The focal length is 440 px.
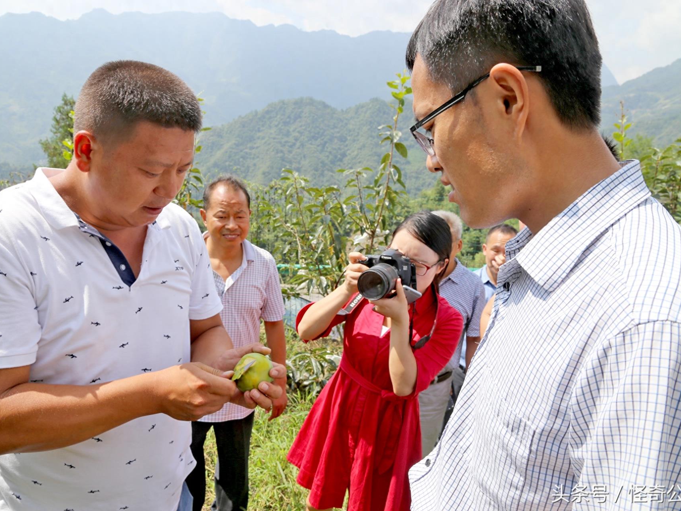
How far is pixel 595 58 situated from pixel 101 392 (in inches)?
58.7

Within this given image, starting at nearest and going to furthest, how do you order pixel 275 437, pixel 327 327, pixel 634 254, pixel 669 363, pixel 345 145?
pixel 669 363 → pixel 634 254 → pixel 327 327 → pixel 275 437 → pixel 345 145

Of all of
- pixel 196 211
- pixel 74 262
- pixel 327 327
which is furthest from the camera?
pixel 196 211

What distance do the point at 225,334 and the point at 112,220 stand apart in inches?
25.8

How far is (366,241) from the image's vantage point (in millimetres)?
3978

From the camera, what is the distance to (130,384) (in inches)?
48.3

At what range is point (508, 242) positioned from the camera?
1.28m

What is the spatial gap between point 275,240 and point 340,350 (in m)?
3.57

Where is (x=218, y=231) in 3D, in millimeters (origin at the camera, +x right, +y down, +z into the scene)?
(-874, -169, 3124)

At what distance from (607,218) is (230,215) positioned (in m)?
2.62

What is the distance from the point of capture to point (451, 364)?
3190mm

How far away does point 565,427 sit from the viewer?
84cm

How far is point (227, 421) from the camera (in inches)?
109

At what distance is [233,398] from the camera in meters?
1.45

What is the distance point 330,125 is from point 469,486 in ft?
182

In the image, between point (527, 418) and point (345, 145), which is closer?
point (527, 418)

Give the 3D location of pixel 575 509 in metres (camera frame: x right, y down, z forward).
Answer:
(0.43, 0.47, 0.82)

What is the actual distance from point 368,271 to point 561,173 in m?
1.09

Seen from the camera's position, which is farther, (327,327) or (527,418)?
(327,327)

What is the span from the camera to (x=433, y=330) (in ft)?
7.73

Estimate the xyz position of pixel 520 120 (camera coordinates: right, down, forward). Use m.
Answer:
(0.39, -0.29, 0.95)

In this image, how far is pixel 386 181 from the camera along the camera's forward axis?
3858 millimetres

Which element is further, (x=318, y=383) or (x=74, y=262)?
(x=318, y=383)
